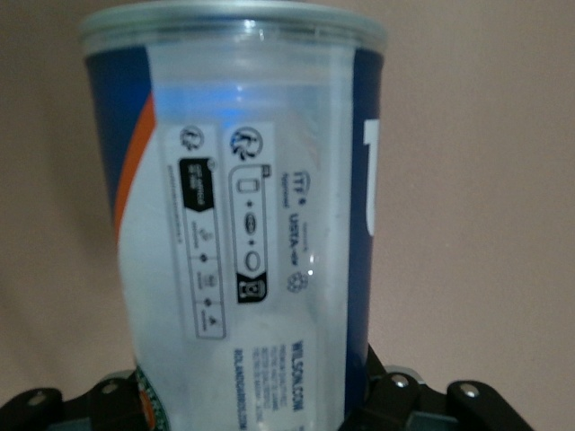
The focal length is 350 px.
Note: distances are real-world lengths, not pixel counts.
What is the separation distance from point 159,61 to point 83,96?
0.121 m

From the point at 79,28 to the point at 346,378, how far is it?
18.2cm

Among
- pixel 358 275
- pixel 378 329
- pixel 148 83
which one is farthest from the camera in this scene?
pixel 378 329

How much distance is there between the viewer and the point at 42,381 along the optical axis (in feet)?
0.598

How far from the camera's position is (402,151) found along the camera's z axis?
180 millimetres

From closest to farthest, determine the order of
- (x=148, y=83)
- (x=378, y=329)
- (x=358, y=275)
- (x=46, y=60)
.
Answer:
(x=148, y=83), (x=358, y=275), (x=46, y=60), (x=378, y=329)

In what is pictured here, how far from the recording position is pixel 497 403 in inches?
3.82

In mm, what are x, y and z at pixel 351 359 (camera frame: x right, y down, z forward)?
(17, 39, 95)

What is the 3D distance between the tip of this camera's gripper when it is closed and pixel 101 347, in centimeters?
9.1

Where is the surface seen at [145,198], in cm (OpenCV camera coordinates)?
(-3.1, -0.4, 7.5)

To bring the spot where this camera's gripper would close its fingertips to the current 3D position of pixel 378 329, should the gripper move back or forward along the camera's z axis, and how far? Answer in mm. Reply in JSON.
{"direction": "forward", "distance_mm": 29}

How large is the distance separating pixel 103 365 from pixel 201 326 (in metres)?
0.142

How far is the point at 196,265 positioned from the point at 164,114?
0.106 feet

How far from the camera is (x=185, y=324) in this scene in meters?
0.080

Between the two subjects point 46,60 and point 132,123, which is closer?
point 132,123

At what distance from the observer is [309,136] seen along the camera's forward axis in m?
0.074

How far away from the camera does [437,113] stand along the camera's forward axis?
0.585 ft

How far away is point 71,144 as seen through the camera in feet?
0.544

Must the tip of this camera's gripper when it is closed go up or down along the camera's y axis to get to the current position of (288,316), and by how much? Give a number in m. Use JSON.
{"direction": "up", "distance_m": 0.037}

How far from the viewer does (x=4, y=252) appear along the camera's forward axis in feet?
0.568

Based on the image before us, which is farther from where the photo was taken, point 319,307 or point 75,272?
point 75,272

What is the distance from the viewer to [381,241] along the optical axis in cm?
18.7

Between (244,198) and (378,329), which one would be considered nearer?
(244,198)

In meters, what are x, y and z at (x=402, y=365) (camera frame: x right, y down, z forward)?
(0.064, 0.084, 0.195)

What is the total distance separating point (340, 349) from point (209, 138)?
6.1 cm

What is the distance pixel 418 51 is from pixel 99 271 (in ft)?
0.645

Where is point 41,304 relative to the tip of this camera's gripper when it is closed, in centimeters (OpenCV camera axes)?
(-11.7, -1.4, 1.4)
